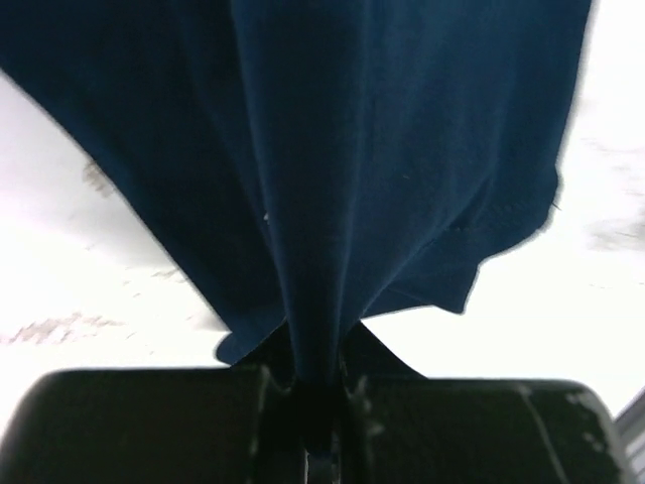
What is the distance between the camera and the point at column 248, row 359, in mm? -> approx. 82 mm
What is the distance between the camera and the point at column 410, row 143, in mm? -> approx. 136 mm
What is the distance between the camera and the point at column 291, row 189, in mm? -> approx. 121 mm
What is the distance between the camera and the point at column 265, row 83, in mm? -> approx. 115 mm
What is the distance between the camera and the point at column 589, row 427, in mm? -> approx. 31 mm
